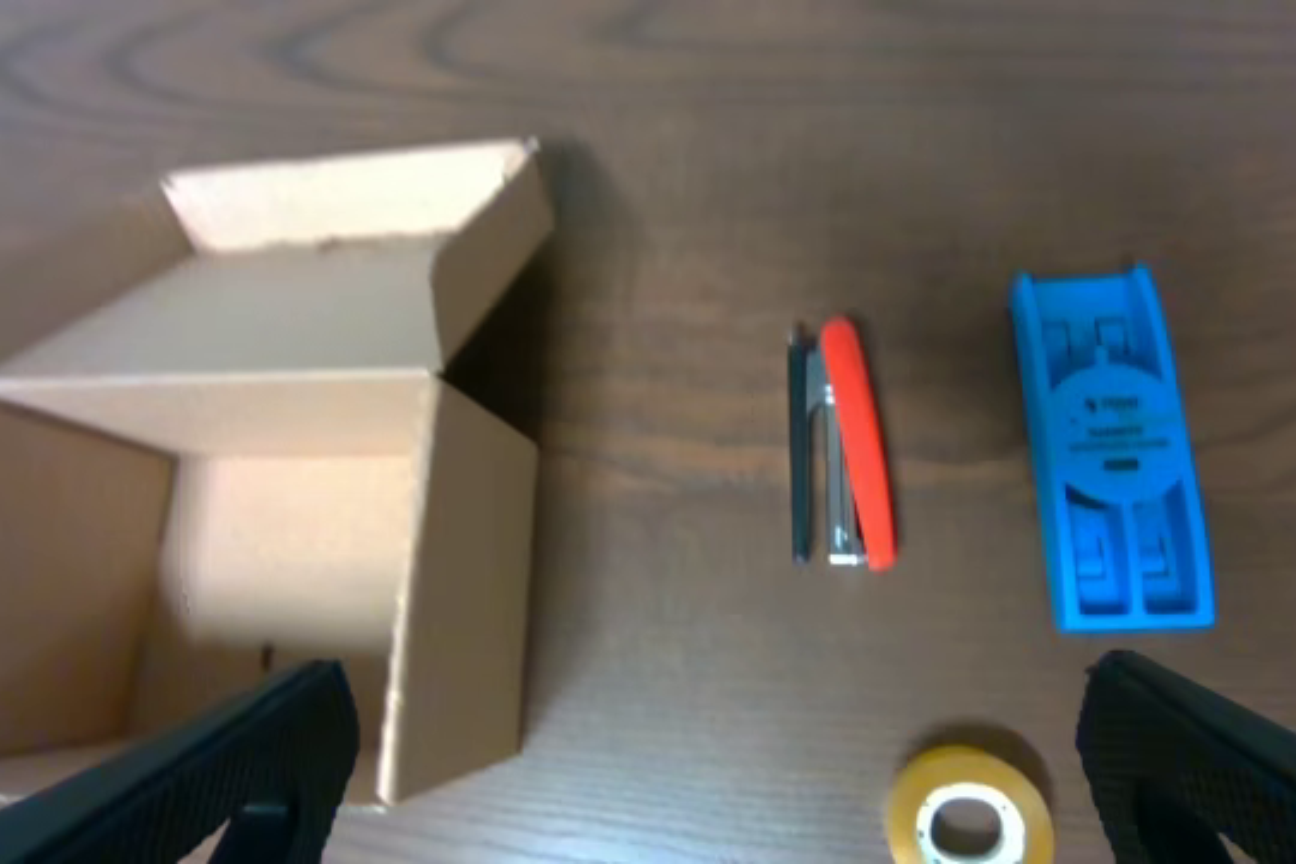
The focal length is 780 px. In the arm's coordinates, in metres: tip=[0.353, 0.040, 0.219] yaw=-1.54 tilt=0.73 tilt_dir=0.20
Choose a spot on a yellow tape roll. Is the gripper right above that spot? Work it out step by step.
Yellow tape roll: pixel (951, 776)
Going straight down, the gripper lands at: (796, 675)
Gap right in the picture: about 0.057 m
Gap up in the picture: about -0.035 m
Picture right, in the arm's axes = (cos(yaw), sin(yaw)) = (cos(-1.54), sin(-1.54)) = (0.031, -1.000)
Picture up, in the arm's axes = (-sin(yaw), cos(yaw)) = (1.000, 0.031)
Move = gap right * picture right + gap up * picture up = 0.057 * (0.031, -1.000) + (-0.035) * (1.000, 0.031) = (-0.033, -0.058) m
New position = tip + move = (0.353, 0.040) + (-0.033, -0.058) = (0.320, -0.018) m
Distance to move = sqrt((-0.033)^2 + (-0.058)^2) = 0.067 m
Lined up (within 0.02 m)? 0.067 >= 0.02, so no
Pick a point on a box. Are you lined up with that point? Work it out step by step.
Box: pixel (243, 500)
Going straight down, the gripper lands at: (796, 675)
Gap right in the picture: about -0.260 m
Gap up in the picture: about 0.077 m
Picture right, in the arm's axes = (cos(yaw), sin(yaw)) = (cos(-1.54), sin(-1.54)) = (0.031, -1.000)
Picture up, in the arm's axes = (-sin(yaw), cos(yaw)) = (1.000, 0.031)
Move = gap right * picture right + gap up * picture up = -0.260 * (0.031, -1.000) + 0.077 * (1.000, 0.031) = (0.069, 0.262) m
New position = tip + move = (0.353, 0.040) + (0.069, 0.262) = (0.422, 0.302) m
Distance to move = sqrt(0.069^2 + 0.262^2) = 0.271 m
Lined up (within 0.02 m)? 0.271 >= 0.02, so no
